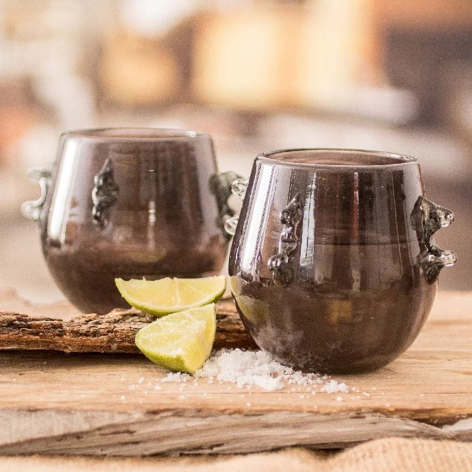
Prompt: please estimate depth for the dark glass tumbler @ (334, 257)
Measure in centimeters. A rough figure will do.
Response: about 47 cm

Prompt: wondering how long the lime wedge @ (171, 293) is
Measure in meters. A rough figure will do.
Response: about 0.05 m

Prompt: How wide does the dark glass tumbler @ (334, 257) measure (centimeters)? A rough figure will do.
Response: about 10 cm

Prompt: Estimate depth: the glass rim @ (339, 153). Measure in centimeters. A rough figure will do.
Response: about 53 cm

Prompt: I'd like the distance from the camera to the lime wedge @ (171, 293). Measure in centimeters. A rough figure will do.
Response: about 55 cm

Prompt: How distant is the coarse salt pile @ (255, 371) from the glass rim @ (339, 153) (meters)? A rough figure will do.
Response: about 0.12 m

